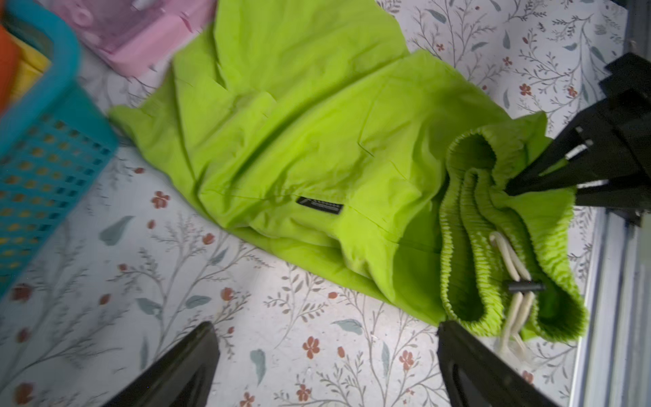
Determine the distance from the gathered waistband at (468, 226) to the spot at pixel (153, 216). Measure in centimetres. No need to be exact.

29cm.

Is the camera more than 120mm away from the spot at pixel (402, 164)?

Yes.

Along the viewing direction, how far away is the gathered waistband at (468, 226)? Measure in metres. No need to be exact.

0.20m.

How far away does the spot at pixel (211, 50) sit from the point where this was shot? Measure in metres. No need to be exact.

0.25m.

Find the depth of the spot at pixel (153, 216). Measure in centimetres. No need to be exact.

22cm.

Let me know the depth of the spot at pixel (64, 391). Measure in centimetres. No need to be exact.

19cm.

